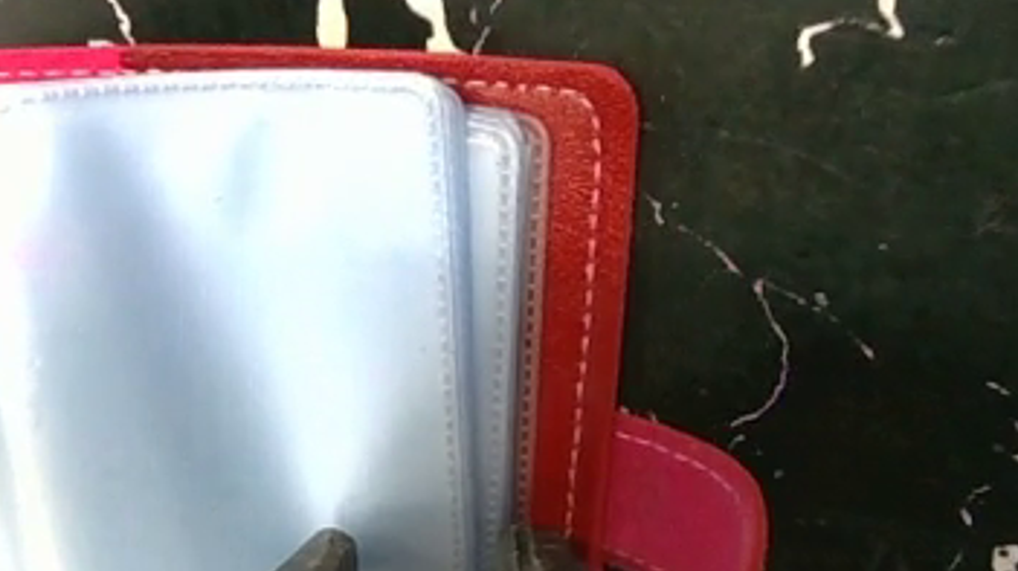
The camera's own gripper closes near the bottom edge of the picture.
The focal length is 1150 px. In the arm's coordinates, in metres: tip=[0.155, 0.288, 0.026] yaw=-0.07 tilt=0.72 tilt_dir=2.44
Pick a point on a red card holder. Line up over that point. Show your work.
Red card holder: pixel (654, 502)
Spot straight below the gripper: (424, 548)
Gap right in the picture ≈ 0.026 m
Gap up in the picture ≈ 0.010 m
Picture right, in the arm's axes = (cos(yaw), sin(yaw)) = (cos(-0.07), sin(-0.07)) = (0.998, -0.070)
Picture up, in the arm's axes = (-sin(yaw), cos(yaw)) = (0.070, 0.998)
Move = gap right · picture right + gap up · picture up = 0.026 · (0.998, -0.070) + 0.010 · (0.070, 0.998) = (0.027, 0.008) m
Goal = tip + move = (0.155, 0.288) + (0.027, 0.008) = (0.182, 0.296) m
Distance to move = √(0.027² + 0.008²) = 0.028 m
Lined up to begin with (within 0.02 m)? 0.028 ≥ 0.02, so no
